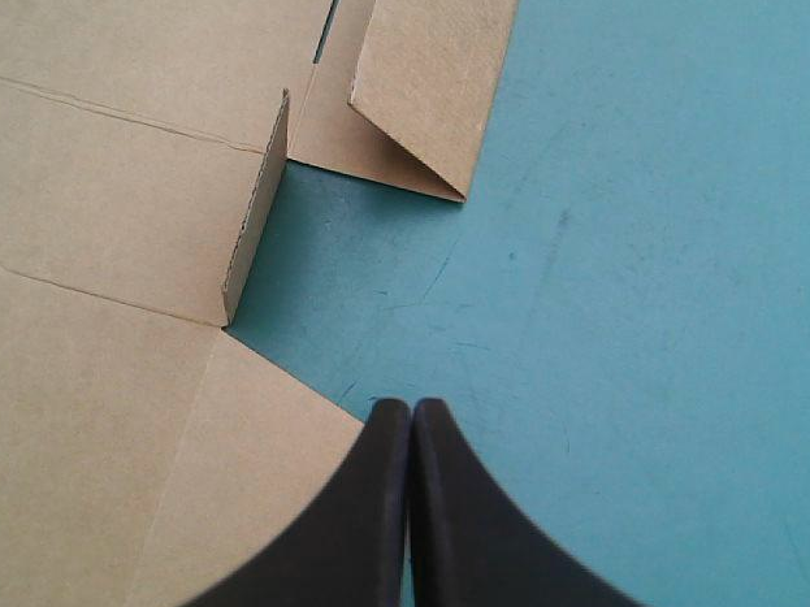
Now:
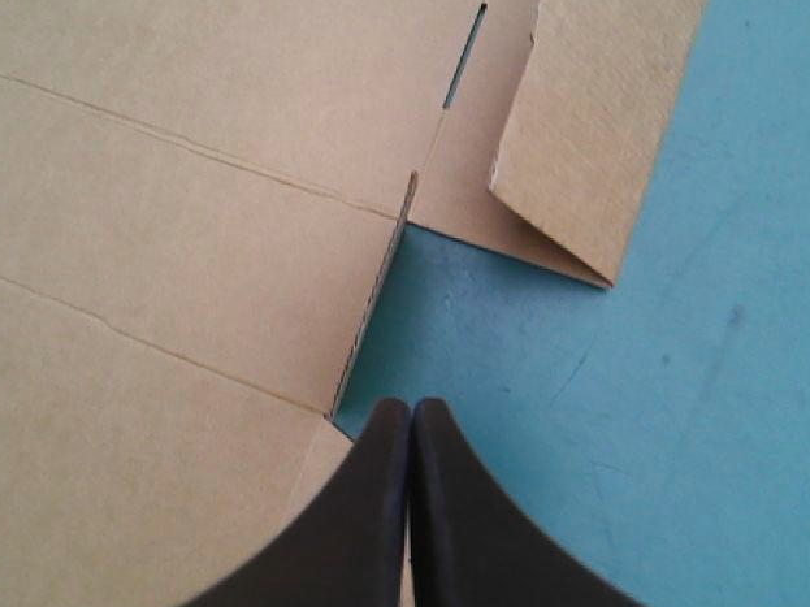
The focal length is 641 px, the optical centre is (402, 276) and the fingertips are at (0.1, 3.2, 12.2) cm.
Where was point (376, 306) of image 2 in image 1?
[264, 232]
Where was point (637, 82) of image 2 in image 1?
[471, 30]
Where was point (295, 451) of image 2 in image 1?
[196, 361]
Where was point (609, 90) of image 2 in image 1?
[447, 34]
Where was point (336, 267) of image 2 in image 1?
[224, 200]
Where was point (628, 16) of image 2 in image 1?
out of view
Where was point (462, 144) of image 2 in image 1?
[332, 92]
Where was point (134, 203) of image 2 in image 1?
[24, 156]
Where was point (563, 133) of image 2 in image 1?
[410, 64]
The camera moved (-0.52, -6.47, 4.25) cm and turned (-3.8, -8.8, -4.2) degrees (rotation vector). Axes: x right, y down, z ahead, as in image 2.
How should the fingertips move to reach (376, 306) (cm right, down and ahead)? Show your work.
Same point in image 1: (264, 232)
Lens distortion: small
With the camera's turn undone = (264, 232) rotated by (3.8, 8.8, 4.2) degrees = (369, 184)
Disparity in y = 184 - 306 = -122 px
Pixels from centre = 184 - 276 = -92 px
Depth = (focal length * move down - pixels from centre * move ahead) / disparity = (641 * (-6.47) - (-92) * 4.25) / (-122) = (-4147.27 - (-391)) / (-122) = -3756.27 / (-122) = 30.8 cm
Right of the camera = (x - centre x) * depth / focal length = (376 - 402) * 30.8 / 641 = -1.2 cm
Down from the camera = (y - centre y) * depth / focal length = (306 - 276) * 30.8 / 641 = 1.4 cm
Offset = (right, down, depth) - fingertips = (-1.2, 1.4, 30.8) - (0.1, 3.2, 12.2) = (-1.3, -1.8, 18.6) cm
Is that point where the fingertips would close? no
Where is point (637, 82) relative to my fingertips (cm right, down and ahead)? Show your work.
Same point in image 1: (471, 30)
Lens distortion: small
With the camera's turn undone = (471, 30) rotated by (3.8, 8.8, 4.2) degrees = (597, -19)
Disparity in y = -19 - 82 = -101 px
Pixels from centre = -19 - 276 = -295 px
Depth = (focal length * move down - pixels from centre * move ahead) / disparity = (641 * (-6.47) - (-295) * 4.25) / (-101) = (-4147.27 - (-1253.75)) / (-101) = -2893.52 / (-101) = 28.6 cm
Right of the camera = (x - centre x) * depth / focal length = (637 - 402) * 28.6 / 641 = 10.5 cm
Down from the camera = (y - centre y) * depth / focal length = (82 - 276) * 28.6 / 641 = -8.7 cm
Offset = (right, down, depth) - fingertips = (10.5, -8.7, 28.6) - (0.1, 3.2, 12.2) = (10.4, -11.9, 16.4) cm
Is that point where the fingertips would close? no
